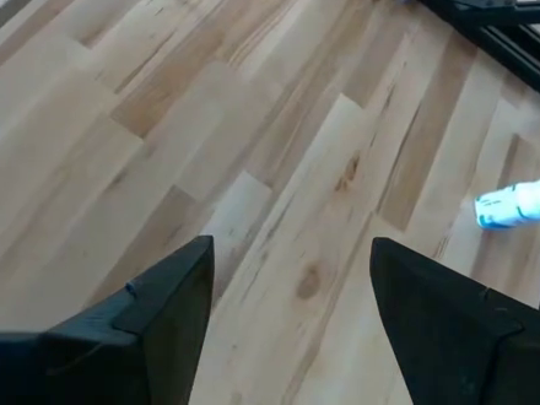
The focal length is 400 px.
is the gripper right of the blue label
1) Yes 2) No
2
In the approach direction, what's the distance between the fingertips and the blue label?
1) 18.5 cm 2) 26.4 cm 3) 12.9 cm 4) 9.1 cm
2
